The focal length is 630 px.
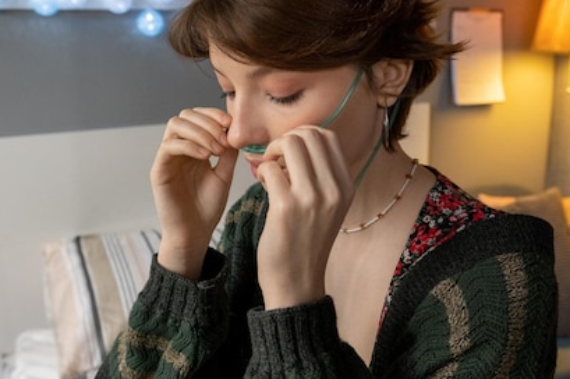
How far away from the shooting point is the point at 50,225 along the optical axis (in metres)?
1.57

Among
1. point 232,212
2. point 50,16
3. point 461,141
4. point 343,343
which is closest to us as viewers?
point 343,343

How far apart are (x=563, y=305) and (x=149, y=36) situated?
4.36ft

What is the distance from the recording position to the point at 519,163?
229cm

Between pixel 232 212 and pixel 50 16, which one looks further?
pixel 50 16

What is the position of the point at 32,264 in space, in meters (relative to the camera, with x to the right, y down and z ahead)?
(-0.62, 0.18, 1.56)

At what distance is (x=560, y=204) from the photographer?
74.5 inches

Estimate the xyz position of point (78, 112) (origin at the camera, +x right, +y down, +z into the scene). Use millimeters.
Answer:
(-507, -191, 1553)

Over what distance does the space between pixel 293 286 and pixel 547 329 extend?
29 centimetres

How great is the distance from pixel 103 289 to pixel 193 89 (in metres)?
0.57

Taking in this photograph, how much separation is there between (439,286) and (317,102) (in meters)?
0.25

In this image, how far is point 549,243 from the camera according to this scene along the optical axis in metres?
0.72

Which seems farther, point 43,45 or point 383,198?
point 43,45

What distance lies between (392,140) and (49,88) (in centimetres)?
99

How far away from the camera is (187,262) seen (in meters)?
0.80

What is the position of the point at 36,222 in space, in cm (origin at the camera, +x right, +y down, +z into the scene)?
(-60, 8, 155)

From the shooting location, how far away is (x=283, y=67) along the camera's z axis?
68 centimetres

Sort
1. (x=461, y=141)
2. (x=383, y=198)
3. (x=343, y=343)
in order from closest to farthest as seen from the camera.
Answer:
(x=343, y=343) → (x=383, y=198) → (x=461, y=141)

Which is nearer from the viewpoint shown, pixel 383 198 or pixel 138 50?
pixel 383 198

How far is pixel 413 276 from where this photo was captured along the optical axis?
0.74m

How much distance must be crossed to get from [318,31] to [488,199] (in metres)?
1.42

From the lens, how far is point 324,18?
0.66 metres

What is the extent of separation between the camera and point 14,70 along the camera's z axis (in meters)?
1.47
